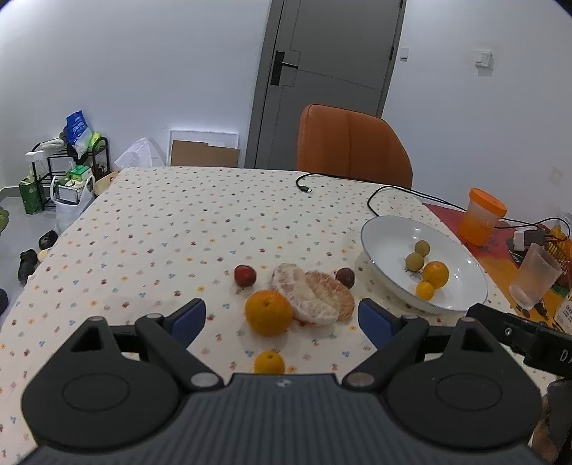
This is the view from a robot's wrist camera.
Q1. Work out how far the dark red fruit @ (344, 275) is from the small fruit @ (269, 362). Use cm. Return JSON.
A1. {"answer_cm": 14.2}

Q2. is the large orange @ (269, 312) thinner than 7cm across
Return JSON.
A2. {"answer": true}

